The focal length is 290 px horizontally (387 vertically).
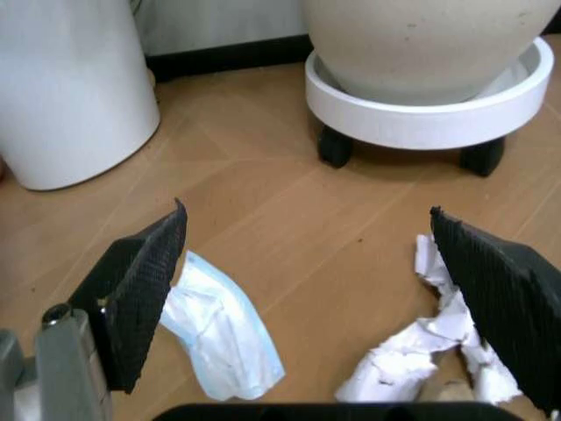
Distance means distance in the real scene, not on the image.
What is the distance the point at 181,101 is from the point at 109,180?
0.309 metres

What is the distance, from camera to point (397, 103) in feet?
1.402

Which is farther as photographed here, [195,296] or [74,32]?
[74,32]

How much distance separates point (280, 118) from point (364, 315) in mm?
446

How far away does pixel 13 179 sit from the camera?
692 millimetres

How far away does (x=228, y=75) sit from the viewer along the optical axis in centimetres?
93.5

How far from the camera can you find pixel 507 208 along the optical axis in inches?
16.42

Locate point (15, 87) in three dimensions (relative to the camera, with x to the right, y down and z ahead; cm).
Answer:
(-47.8, -17.1, 51.7)

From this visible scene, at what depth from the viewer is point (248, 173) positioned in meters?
0.571

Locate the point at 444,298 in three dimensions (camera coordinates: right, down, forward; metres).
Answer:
(0.194, 0.075, 0.327)

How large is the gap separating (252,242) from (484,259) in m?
0.378

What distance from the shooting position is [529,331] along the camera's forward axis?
0.246 ft

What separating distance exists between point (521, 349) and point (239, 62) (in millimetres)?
984

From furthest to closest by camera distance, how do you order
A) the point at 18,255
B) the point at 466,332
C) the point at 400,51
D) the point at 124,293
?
the point at 18,255 > the point at 400,51 > the point at 466,332 > the point at 124,293

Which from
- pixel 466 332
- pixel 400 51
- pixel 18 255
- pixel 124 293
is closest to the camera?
pixel 124 293

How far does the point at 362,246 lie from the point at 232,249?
0.197 m

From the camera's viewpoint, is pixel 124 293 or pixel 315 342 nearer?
pixel 124 293

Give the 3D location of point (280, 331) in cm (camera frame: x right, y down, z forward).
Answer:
(0.4, 11.0, 35.2)

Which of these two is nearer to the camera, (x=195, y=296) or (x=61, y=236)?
(x=195, y=296)

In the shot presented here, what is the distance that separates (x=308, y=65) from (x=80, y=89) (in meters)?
0.451

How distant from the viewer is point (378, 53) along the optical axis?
39.8 centimetres

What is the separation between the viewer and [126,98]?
629mm

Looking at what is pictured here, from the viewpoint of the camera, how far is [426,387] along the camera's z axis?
10.62 inches
